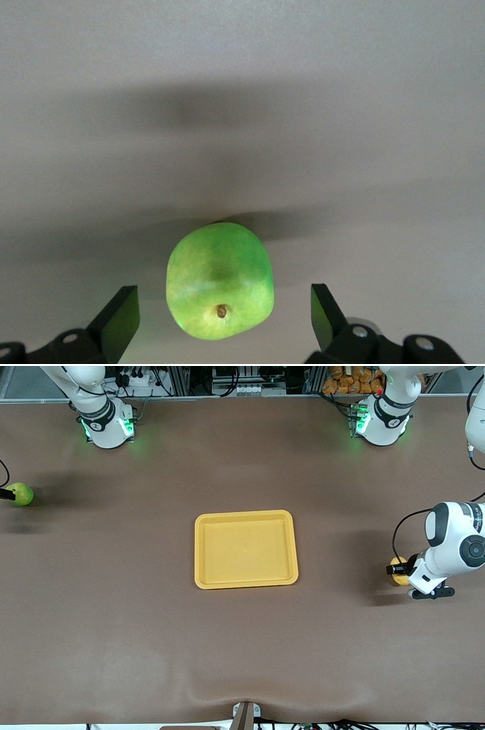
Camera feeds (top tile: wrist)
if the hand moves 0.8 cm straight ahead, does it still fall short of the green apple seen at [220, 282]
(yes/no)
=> yes
